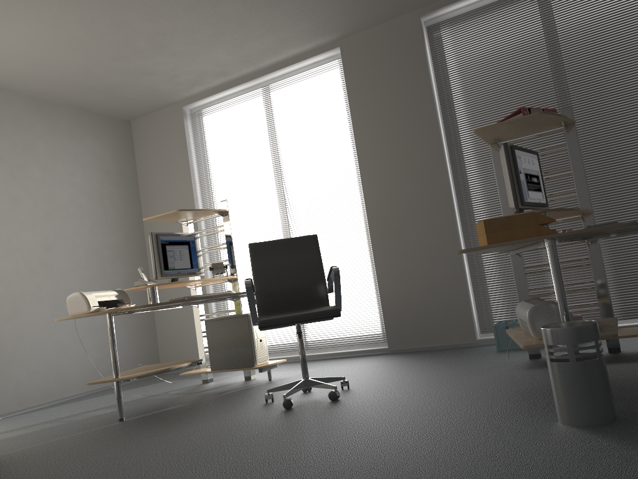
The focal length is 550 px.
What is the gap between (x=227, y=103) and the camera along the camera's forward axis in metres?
6.12

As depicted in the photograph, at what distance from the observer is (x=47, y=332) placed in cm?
517

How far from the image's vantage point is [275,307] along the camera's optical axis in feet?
12.1

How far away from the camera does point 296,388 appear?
11.0 ft

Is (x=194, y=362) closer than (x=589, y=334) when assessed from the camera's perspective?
No

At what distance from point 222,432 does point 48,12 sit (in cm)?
333

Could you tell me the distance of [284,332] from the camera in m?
5.76

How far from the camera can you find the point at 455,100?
4.82 metres

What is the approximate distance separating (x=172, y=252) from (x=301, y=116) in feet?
6.86

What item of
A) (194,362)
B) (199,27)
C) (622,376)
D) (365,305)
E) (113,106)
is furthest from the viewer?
(113,106)

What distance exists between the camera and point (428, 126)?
4867 mm

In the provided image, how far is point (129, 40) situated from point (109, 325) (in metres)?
2.49

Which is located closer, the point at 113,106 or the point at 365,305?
the point at 365,305

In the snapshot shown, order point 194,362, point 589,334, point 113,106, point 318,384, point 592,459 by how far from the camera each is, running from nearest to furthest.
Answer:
point 592,459, point 589,334, point 318,384, point 194,362, point 113,106

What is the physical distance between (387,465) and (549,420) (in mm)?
728

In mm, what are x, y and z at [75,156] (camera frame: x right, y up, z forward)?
(-2559, 866, 5796)

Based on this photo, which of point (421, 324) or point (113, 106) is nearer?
point (421, 324)

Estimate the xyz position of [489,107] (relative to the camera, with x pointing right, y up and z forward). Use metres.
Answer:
(1.45, 1.12, 4.69)

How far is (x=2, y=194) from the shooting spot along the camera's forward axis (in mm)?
5023

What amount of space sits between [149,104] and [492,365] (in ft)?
15.0

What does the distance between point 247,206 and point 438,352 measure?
2530mm

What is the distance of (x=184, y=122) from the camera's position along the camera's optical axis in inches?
244

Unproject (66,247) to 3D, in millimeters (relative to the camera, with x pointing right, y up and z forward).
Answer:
(-2514, -84, 5512)
